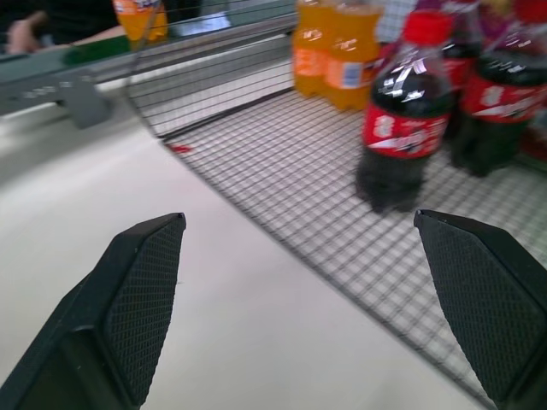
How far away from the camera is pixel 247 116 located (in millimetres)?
445

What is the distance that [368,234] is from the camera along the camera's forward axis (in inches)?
11.50

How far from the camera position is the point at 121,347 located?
0.06 metres

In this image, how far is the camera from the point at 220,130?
1.382 feet

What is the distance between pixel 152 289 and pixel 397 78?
0.757 ft

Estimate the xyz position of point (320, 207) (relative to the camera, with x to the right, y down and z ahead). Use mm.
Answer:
(47, 3, 316)

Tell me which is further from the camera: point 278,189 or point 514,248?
point 278,189

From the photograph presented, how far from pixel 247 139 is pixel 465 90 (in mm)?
231

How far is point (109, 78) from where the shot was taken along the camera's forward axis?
0.42 meters

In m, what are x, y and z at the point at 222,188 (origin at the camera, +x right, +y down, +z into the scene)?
(-0.047, -0.016, 0.337)

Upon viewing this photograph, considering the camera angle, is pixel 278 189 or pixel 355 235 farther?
pixel 278 189

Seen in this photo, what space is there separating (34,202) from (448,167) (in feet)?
1.39

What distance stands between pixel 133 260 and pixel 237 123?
1.256ft

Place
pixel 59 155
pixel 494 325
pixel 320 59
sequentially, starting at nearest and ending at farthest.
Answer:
pixel 494 325 → pixel 59 155 → pixel 320 59

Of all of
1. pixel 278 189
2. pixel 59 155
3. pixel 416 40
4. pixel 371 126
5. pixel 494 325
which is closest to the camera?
pixel 494 325

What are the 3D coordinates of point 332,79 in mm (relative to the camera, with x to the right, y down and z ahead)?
(78, -157, 423)

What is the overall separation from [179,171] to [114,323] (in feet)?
1.02

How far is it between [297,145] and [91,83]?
0.26 m

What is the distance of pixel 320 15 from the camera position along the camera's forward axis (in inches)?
16.20

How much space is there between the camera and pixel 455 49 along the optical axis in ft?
1.01

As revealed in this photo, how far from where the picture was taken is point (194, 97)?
48.6 cm

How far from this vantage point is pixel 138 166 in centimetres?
36.5

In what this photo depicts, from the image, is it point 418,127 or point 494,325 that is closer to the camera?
point 494,325
